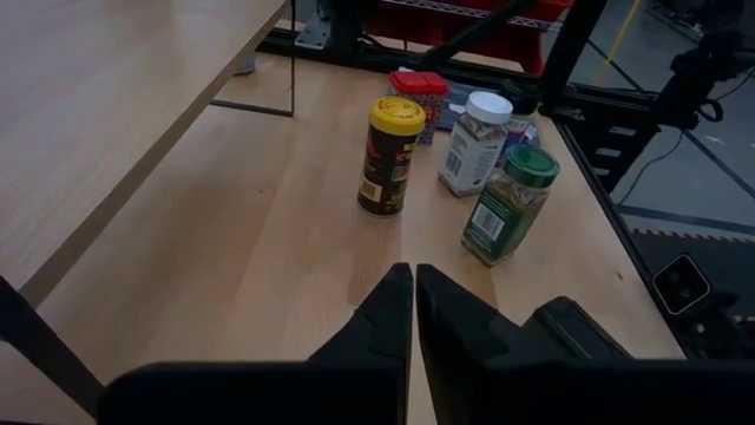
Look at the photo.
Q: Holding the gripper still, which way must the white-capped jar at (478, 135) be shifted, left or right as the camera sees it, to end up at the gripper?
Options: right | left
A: left
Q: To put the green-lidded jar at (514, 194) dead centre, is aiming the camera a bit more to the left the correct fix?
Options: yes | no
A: no
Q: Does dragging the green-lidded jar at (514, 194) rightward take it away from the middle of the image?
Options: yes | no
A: yes
